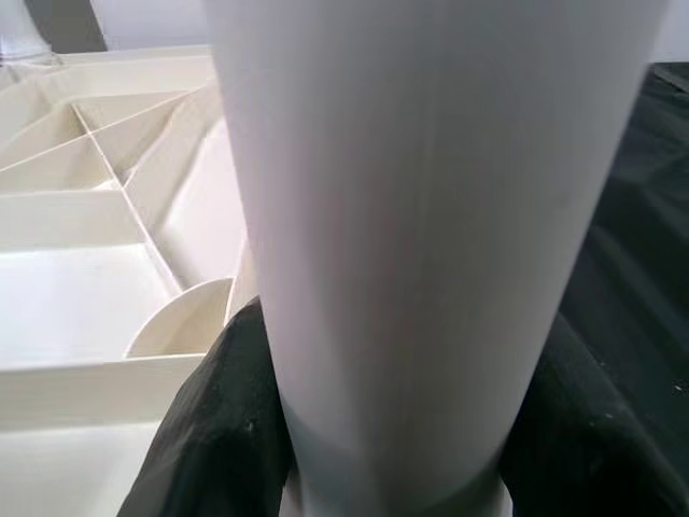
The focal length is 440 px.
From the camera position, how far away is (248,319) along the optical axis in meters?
0.068

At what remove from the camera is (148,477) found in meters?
0.054

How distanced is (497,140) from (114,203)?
23.8cm

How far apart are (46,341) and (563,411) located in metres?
0.177

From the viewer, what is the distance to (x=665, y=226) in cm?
26.4

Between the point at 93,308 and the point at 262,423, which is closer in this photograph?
the point at 262,423

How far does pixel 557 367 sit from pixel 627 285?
212 millimetres

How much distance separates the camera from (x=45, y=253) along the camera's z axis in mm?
215

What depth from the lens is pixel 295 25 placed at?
4.3cm

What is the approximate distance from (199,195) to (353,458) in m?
0.221

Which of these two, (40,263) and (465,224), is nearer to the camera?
(465,224)

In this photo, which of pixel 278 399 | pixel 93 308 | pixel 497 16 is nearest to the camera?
pixel 497 16

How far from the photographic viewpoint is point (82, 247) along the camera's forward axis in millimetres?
216

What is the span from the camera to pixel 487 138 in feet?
0.154

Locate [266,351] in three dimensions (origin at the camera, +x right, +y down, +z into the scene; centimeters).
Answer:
(-1.1, 1.4, 6.3)

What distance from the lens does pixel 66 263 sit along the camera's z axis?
0.684 ft

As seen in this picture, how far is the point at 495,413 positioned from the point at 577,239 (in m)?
0.025

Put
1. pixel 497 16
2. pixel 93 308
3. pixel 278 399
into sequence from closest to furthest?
pixel 497 16, pixel 278 399, pixel 93 308

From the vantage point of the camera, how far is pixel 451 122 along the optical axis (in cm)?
4.6

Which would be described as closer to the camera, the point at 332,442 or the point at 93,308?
the point at 332,442

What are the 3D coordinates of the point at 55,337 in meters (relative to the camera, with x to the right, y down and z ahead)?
(-0.110, 0.032, 0.165)

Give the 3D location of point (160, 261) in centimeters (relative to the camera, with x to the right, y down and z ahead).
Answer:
(-8.5, 0.4, 20.1)

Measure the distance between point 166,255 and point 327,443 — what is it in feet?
0.576
